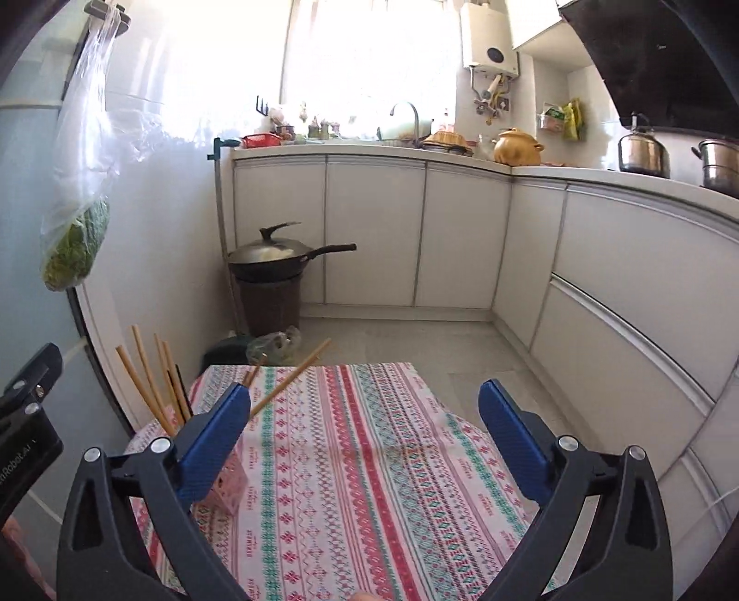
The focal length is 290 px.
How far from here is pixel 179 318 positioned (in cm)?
73.9

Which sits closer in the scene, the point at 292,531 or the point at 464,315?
the point at 292,531

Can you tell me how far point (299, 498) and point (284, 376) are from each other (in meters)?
0.267

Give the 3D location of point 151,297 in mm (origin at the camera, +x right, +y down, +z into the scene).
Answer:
(-557, -22, 593)

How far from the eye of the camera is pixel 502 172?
1027 millimetres

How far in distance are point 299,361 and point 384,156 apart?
864 mm

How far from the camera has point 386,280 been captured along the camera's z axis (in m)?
1.246

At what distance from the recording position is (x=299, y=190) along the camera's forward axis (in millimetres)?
1066

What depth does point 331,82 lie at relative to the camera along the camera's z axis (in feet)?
4.544

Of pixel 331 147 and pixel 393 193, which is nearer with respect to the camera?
pixel 331 147

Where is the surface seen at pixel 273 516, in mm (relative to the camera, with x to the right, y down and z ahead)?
(-117, 269, 277)

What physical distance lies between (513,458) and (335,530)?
0.308 metres

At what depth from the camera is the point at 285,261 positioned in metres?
0.890

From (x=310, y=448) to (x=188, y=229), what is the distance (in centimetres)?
75.4

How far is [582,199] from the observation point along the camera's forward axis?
2.089 feet

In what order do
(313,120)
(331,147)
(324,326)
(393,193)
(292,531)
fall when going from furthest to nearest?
(313,120)
(324,326)
(393,193)
(331,147)
(292,531)

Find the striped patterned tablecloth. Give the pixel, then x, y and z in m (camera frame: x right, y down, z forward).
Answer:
(369, 485), at (0.007, 0.247, 0.336)

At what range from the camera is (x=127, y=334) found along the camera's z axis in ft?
1.608
